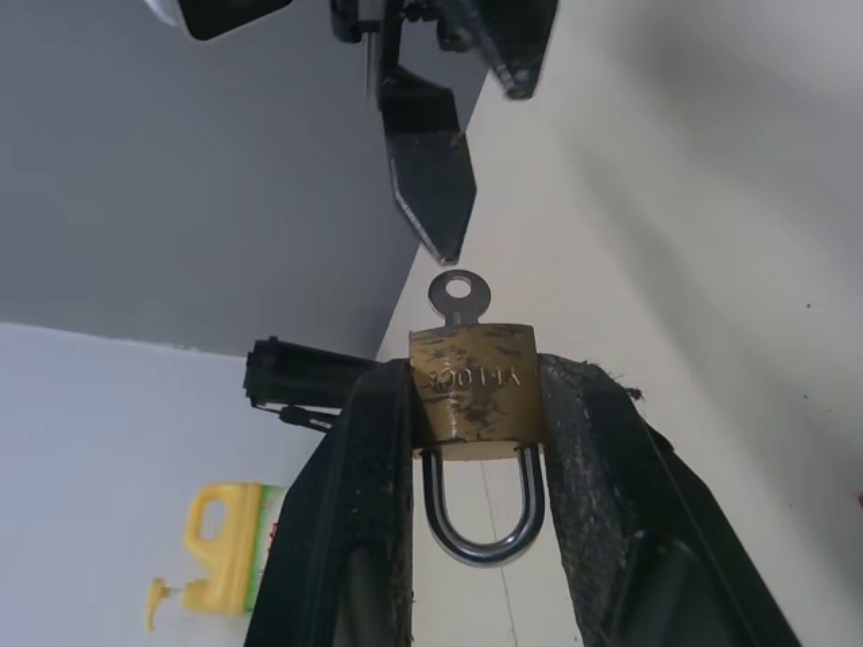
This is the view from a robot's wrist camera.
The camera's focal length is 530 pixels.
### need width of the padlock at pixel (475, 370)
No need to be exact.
2 centimeters

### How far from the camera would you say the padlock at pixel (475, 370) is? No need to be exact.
9 centimeters

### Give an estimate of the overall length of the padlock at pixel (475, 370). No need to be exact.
6 centimeters

